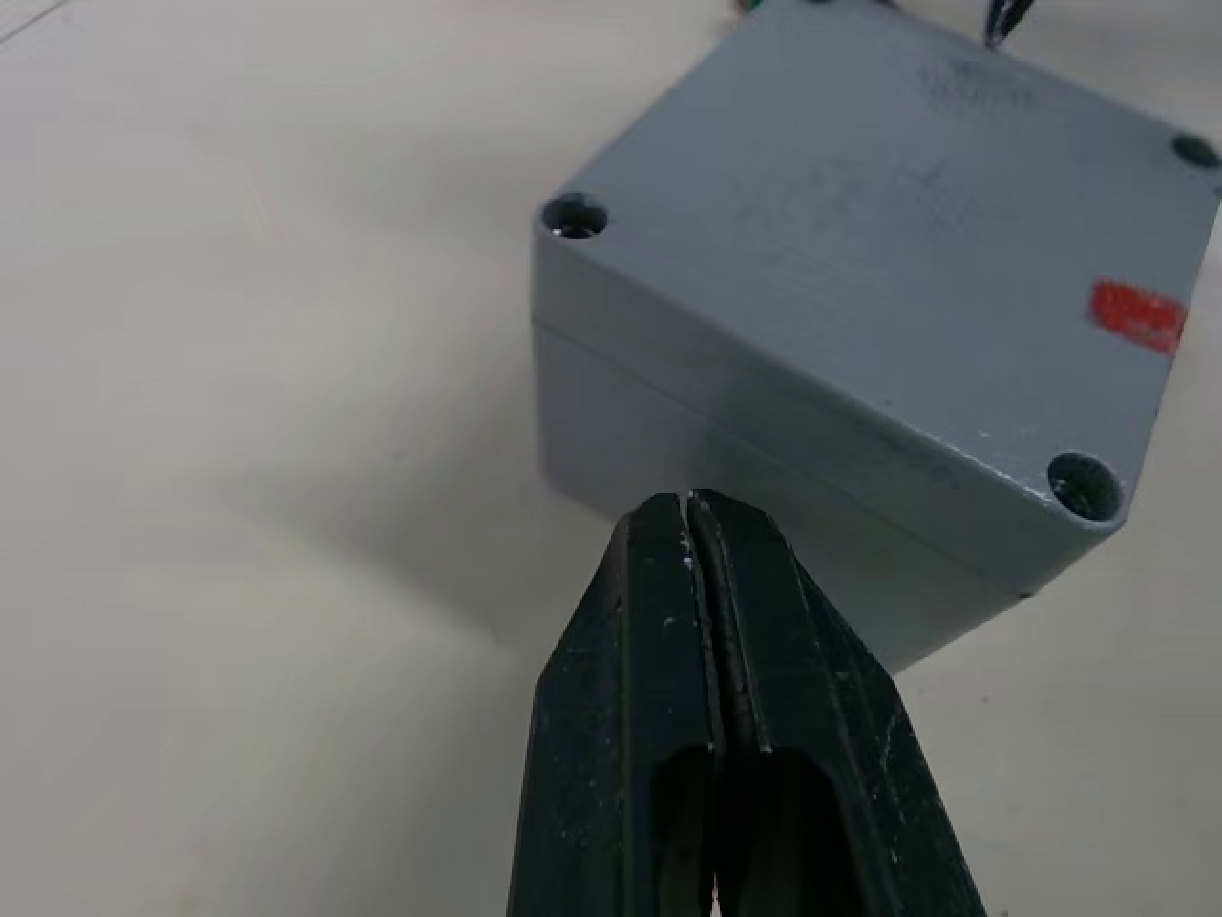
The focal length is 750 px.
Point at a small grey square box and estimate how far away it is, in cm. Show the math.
Position in the image: (867, 291)
Endpoints: (559, 195), (1144, 445)
Size in the image = √((1144 - 559)² + (445 - 195)²) = 636 px
True size ≈ 6.8 cm
Depth = focal length × true size / size in the image = 750 × 6.8 / 636 = 8.0 cm
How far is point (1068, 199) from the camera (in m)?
0.10
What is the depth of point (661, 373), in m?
0.09
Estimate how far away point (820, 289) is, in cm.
8.5
